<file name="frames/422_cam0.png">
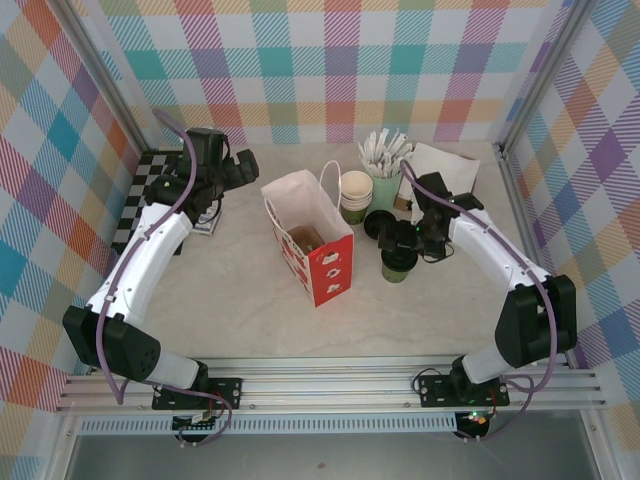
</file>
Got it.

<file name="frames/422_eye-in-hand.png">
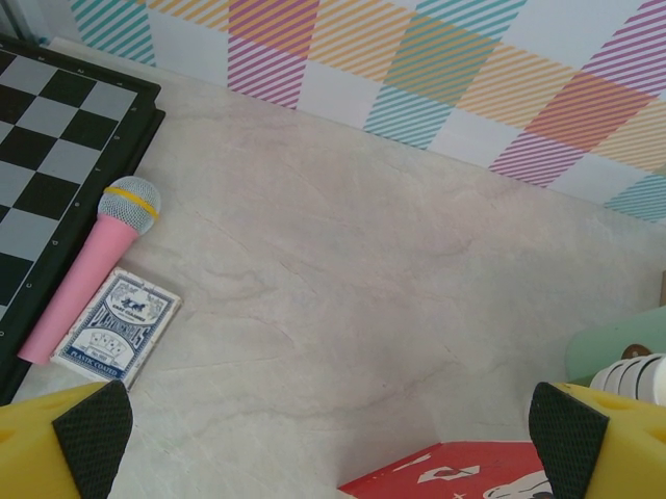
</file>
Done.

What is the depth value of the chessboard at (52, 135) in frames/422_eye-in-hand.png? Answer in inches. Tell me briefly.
Depth: 15.0 inches.
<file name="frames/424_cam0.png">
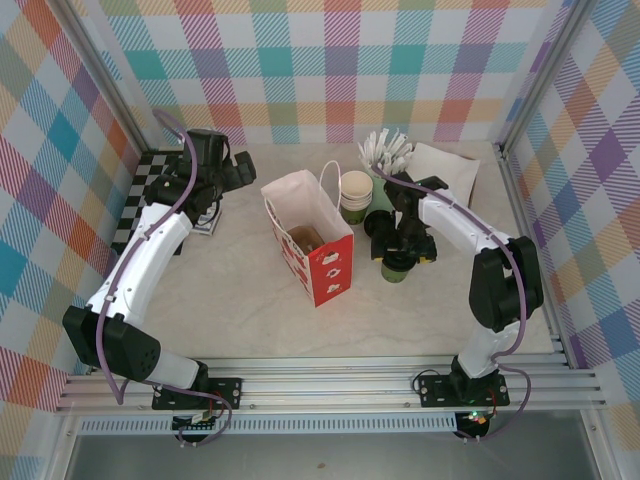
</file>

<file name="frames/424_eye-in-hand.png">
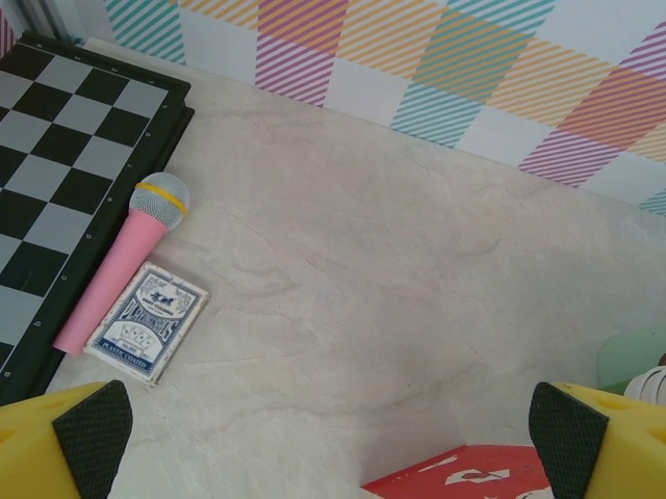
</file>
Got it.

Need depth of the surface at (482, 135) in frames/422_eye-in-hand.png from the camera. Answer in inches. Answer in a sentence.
Its depth is about 19.5 inches.
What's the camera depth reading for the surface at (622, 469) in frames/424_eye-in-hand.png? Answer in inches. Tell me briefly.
2.6 inches from the camera.
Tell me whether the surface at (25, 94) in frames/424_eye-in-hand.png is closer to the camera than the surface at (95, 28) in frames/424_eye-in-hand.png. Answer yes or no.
Yes.
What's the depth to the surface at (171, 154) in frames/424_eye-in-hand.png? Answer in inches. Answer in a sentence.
I'd say 17.5 inches.
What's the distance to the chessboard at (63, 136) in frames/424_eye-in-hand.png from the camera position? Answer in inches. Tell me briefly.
15.1 inches, roughly.
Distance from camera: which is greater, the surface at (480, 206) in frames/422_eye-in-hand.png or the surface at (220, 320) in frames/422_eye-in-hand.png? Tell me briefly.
the surface at (480, 206) in frames/422_eye-in-hand.png
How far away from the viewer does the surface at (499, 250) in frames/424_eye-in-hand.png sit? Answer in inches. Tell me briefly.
Looks like 18.7 inches.
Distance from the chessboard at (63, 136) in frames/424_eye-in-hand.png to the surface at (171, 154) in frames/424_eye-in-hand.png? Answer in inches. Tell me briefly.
approx 4.0 inches
